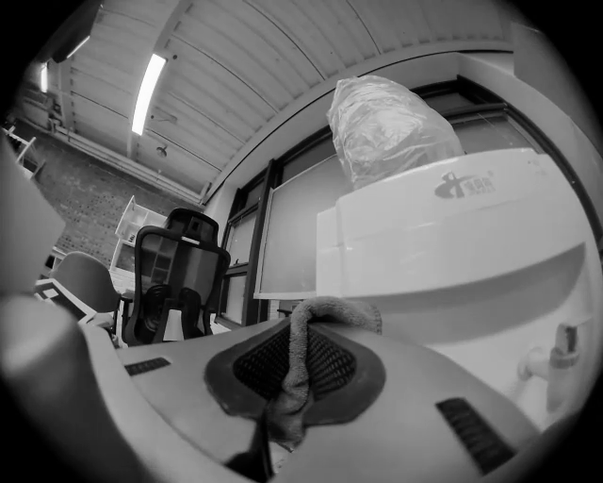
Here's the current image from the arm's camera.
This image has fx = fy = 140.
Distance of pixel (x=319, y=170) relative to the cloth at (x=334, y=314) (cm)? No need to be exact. 137 cm.
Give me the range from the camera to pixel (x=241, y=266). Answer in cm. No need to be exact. 143 cm.
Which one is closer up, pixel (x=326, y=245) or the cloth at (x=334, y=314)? The cloth at (x=334, y=314).
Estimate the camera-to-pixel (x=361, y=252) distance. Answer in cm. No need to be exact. 11 cm.
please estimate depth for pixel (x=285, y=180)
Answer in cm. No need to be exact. 165 cm.
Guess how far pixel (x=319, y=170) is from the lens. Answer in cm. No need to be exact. 123 cm.
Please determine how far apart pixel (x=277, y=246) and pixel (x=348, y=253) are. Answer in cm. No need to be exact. 115 cm.
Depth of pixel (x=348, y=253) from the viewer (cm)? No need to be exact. 12 cm.
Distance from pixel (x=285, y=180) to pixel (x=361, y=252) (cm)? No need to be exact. 177 cm.
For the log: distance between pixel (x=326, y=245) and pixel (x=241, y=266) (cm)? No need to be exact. 147 cm.
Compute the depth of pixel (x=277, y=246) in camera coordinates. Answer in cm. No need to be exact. 124 cm.
